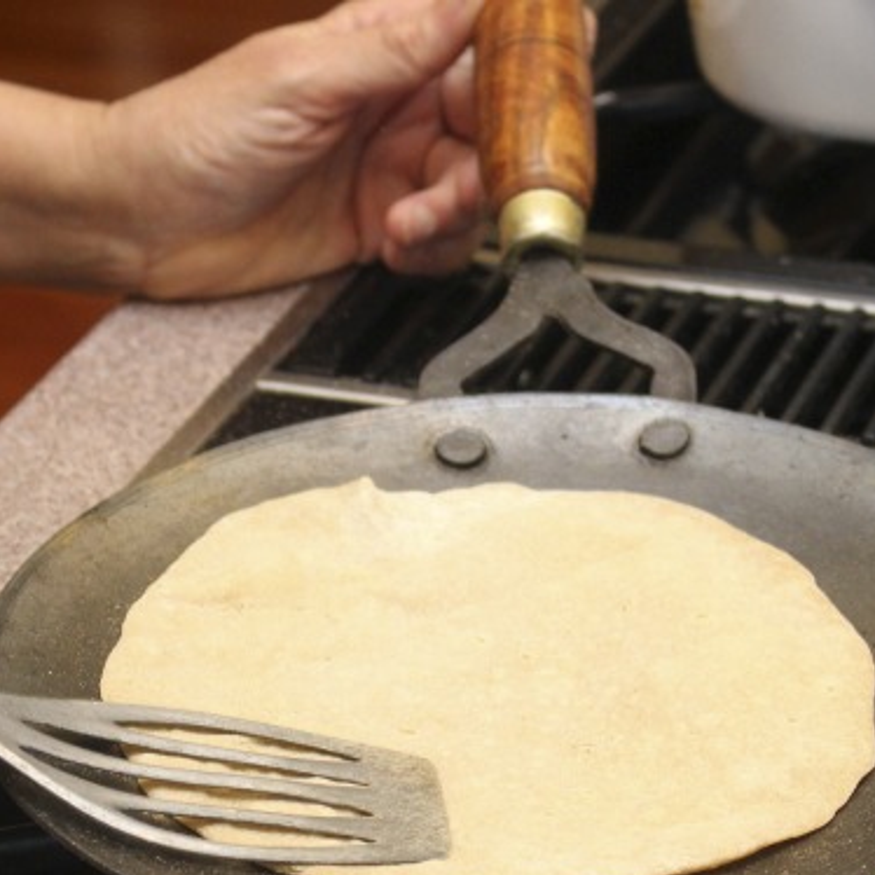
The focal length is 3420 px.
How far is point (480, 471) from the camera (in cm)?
86.4
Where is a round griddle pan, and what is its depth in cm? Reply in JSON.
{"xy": [796, 490], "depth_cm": 84.5}
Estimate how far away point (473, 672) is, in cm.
78.8
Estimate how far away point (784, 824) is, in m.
0.733
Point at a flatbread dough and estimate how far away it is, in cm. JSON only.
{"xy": [529, 670], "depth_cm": 78.9}
